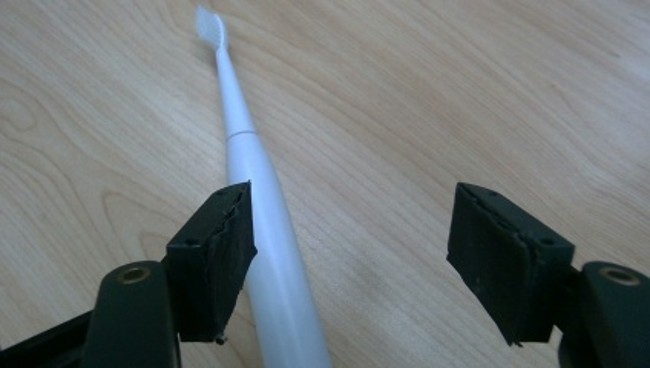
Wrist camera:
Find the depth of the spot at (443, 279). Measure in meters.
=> ~0.159 m.
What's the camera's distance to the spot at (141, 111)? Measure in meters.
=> ~0.175 m.
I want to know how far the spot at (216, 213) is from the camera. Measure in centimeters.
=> ~7.8 cm.
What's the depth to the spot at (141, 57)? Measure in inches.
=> ~7.3 in.
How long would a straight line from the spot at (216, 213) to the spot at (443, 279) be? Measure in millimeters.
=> ~122 mm.
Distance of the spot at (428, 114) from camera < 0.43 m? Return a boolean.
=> True
